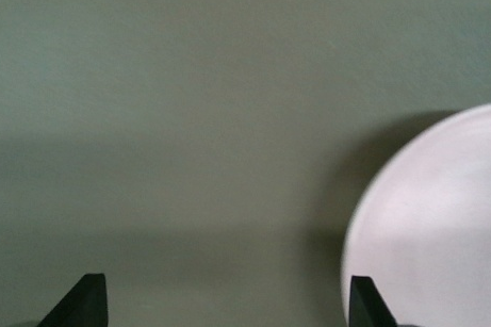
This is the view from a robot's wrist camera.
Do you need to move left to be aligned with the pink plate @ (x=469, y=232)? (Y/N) N
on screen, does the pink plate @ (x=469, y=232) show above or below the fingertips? above
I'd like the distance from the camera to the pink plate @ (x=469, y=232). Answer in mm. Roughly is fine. ~262 mm
